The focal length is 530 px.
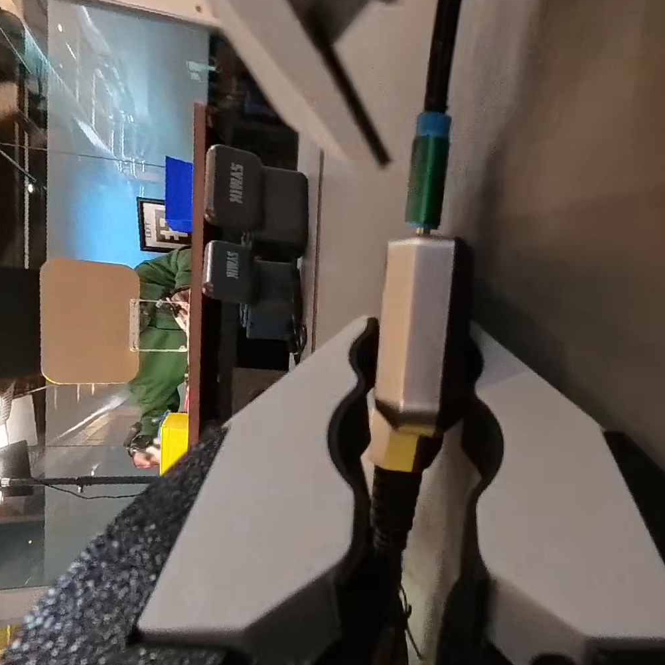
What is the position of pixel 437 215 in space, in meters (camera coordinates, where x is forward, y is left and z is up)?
(0.159, -0.033, 0.034)

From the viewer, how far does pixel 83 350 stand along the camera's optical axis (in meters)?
1.613

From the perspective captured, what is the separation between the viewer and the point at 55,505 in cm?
379.6

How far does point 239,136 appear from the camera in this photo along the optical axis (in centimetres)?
399.9

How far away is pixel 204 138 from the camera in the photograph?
5.402 feet

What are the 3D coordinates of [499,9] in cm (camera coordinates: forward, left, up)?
(15.7, -5.0, 9.2)

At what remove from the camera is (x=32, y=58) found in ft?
12.316

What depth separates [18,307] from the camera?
1.542 meters

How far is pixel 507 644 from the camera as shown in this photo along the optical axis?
68 mm

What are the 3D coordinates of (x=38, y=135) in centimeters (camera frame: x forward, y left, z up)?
(375.6, 175.7, 118.3)

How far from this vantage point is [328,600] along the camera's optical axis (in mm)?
68

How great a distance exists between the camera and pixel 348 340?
12.1cm

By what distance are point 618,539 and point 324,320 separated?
0.353m
